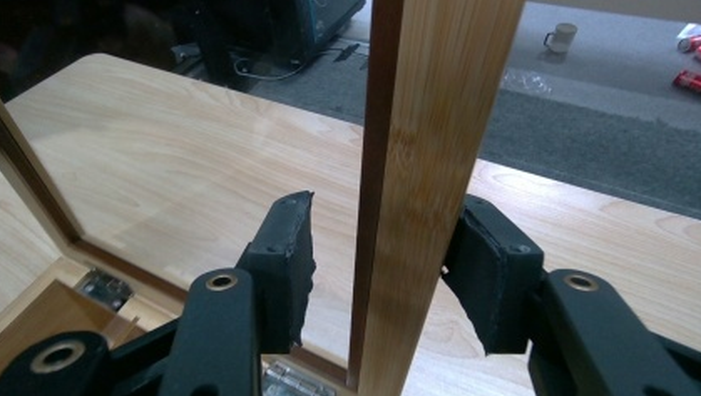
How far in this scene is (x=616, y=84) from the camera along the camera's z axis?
1.470m

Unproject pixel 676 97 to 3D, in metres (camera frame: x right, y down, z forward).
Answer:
(1.261, -0.389, 1.404)

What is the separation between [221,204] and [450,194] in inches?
12.19

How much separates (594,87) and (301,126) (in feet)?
4.994

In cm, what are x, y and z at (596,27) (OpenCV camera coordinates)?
(118.3, -82.2, 174.3)

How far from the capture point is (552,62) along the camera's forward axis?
158.1cm

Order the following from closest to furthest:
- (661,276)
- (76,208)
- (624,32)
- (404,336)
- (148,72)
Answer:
(404,336), (661,276), (76,208), (148,72), (624,32)

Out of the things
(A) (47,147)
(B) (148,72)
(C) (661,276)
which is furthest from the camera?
(B) (148,72)

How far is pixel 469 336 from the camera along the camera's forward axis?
25.9 cm

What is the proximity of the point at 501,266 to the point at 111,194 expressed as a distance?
39.9 centimetres

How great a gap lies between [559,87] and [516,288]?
168.6 cm

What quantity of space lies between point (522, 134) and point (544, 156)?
119 millimetres

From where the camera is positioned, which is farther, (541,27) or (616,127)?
(541,27)

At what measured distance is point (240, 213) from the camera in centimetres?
34.0

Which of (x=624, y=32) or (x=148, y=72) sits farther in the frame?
(x=624, y=32)

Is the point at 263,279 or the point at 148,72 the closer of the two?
the point at 263,279

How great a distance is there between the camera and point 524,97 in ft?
4.735

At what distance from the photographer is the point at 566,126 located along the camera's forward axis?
133.5 cm

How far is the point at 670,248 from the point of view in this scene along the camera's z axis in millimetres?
293

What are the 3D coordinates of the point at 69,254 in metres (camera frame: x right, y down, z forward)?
(-0.180, 0.036, 0.231)

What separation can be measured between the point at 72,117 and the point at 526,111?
1.414 m

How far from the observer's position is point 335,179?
35.9cm

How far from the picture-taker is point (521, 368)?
245 mm
